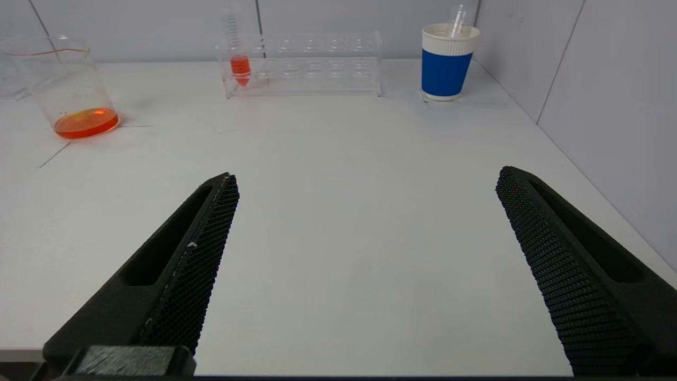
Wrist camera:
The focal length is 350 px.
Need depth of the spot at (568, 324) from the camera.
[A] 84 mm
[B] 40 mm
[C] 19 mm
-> A
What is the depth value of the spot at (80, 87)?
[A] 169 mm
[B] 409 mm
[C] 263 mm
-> B
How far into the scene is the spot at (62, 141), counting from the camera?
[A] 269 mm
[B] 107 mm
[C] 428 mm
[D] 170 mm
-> C
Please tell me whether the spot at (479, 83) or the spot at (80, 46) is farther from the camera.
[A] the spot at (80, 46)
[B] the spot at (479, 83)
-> B
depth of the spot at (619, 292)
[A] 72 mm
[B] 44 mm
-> A
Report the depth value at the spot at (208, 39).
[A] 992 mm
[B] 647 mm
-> B
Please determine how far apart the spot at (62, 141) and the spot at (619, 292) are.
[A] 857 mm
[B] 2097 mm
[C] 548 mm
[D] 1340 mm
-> C
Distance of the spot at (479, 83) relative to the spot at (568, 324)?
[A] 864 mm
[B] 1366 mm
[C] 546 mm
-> C
